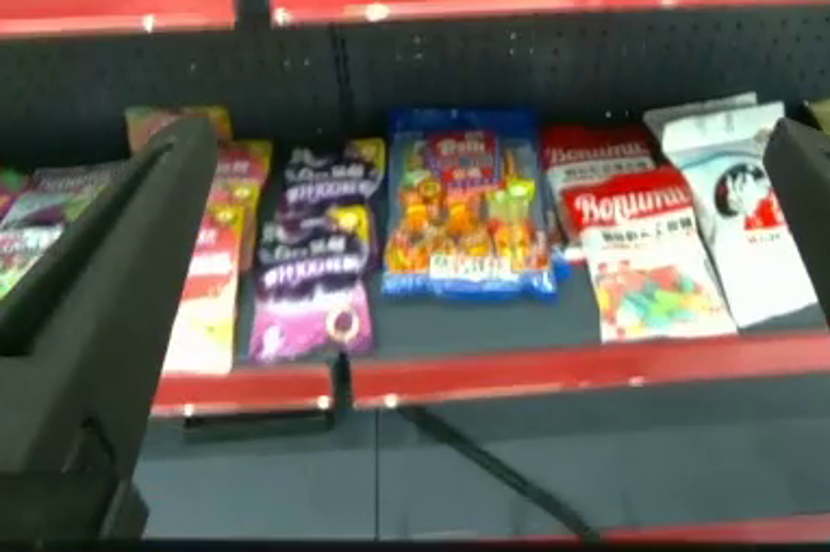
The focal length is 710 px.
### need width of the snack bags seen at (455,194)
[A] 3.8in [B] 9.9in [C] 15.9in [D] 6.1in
[D] 6.1in

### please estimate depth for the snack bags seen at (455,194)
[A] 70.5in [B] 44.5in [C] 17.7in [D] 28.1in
[D] 28.1in

